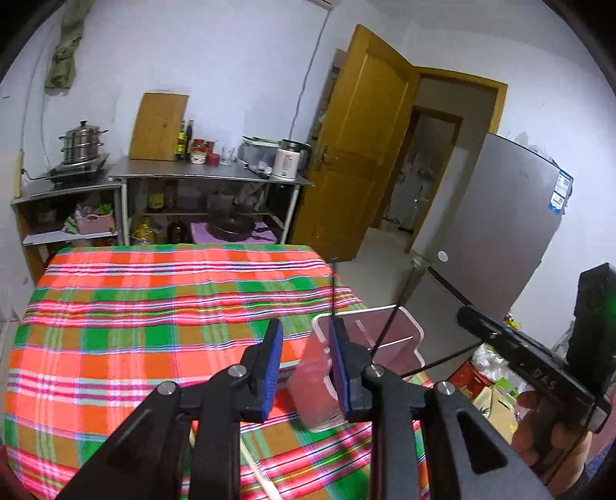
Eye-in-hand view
<question>At what distance from the camera does the yellow door at 362,146 appear?</question>
<answer>It's about 155.0 centimetres away.</answer>
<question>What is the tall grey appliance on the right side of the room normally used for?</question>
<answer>It is normally used for keeping food and drinks cold.</answer>
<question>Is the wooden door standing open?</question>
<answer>Yes, the wooden door is standing open.</answer>
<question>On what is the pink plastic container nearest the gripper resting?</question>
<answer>On the table with the striped cloth.</answer>
